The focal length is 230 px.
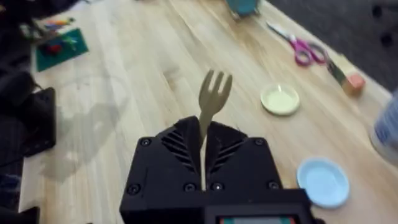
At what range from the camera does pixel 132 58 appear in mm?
652

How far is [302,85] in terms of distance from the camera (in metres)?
0.51

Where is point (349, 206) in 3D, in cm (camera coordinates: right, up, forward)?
(23.3, -15.4, 35.7)

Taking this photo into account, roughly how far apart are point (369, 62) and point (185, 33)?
1.52m

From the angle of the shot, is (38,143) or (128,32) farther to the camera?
(128,32)

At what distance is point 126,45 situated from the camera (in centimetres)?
69.5

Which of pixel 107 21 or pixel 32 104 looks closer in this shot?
pixel 32 104

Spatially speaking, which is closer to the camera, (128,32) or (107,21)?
(128,32)

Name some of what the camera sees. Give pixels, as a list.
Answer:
- fork [214, 93]

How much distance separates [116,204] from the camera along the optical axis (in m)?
0.41

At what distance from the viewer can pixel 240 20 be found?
2.265 ft

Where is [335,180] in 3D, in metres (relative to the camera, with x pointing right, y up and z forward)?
(0.221, -0.120, 0.378)

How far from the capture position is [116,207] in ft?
1.33

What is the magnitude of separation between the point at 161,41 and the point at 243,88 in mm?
306

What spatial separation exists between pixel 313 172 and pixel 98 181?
39.6 cm

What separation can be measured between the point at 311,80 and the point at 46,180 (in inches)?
23.66

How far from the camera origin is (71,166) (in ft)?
1.54

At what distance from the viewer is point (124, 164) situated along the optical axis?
1.494ft
